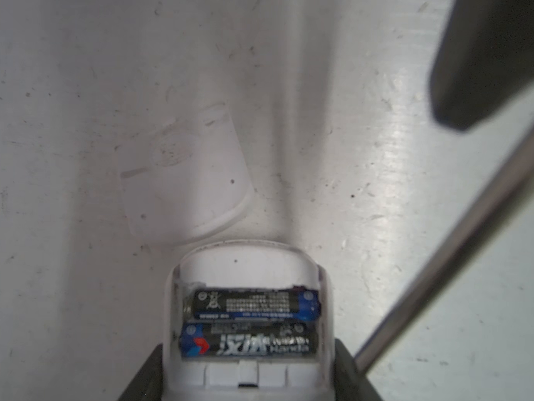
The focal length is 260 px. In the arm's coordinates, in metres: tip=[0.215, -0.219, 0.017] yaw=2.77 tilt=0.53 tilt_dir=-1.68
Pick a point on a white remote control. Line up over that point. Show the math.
White remote control: at (247, 392)
Going straight down, the gripper lands at: (232, 356)
Error right in the picture ~ 0.007 m
Error up in the picture ~ 0.002 m
Picture right, in the arm's axes = (cos(yaw), sin(yaw)) = (cos(2.77), sin(2.77)) = (-0.932, 0.363)
Picture up, in the arm's axes = (-sin(yaw), cos(yaw)) = (-0.363, -0.932)
Move = error right * picture right + error up * picture up = 0.007 * (-0.932, 0.363) + 0.002 * (-0.363, -0.932) = (-0.007, 0.001) m
New position = tip + move = (0.215, -0.219) + (-0.007, 0.001) = (0.208, -0.218) m
Distance to move = sqrt((-0.007)**2 + 0.001**2) = 0.007 m
Lined up before the move (within 0.02 m)? 0.007 < 0.02, so yes
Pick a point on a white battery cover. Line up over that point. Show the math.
White battery cover: at (184, 184)
Going straight down, the gripper lands at: (232, 356)
Error right in the picture ~ -0.018 m
Error up in the picture ~ 0.058 m
Picture right, in the arm's axes = (cos(yaw), sin(yaw)) = (cos(2.77), sin(2.77)) = (-0.932, 0.363)
Picture up, in the arm's axes = (-sin(yaw), cos(yaw)) = (-0.363, -0.932)
Move = error right * picture right + error up * picture up = -0.018 * (-0.932, 0.363) + 0.058 * (-0.363, -0.932) = (-0.004, -0.061) m
New position = tip + move = (0.215, -0.219) + (-0.004, -0.061) = (0.211, -0.280) m
Distance to move = sqrt((-0.004)**2 + (-0.061)**2) = 0.061 m
Lined up before the move (within 0.02 m)? 0.061 >= 0.02, so no
